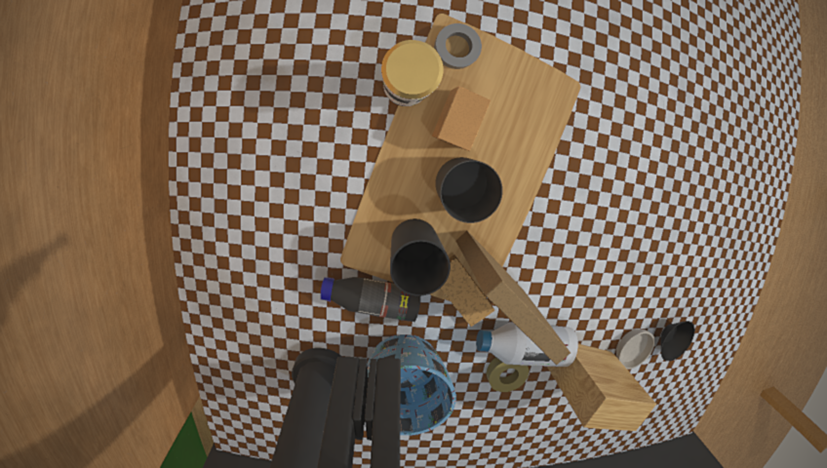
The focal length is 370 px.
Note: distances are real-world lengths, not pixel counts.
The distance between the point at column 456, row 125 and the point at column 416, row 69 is 10.4 cm.
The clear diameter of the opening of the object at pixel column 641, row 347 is 7.2 cm.
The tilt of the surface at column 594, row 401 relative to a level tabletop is 90°.
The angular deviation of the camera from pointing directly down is 17°.
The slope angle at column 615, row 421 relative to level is 0°.
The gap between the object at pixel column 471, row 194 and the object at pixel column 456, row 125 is 0.9 cm.
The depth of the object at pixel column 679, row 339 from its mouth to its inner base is 3.0 cm.
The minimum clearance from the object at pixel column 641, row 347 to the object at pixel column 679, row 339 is 1.3 cm.
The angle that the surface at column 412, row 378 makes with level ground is 0°.
